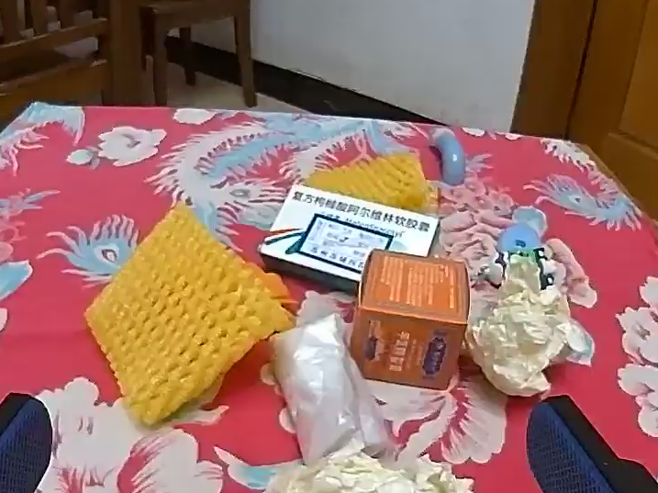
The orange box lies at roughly 9in from the camera.
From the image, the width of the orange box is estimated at 2in.
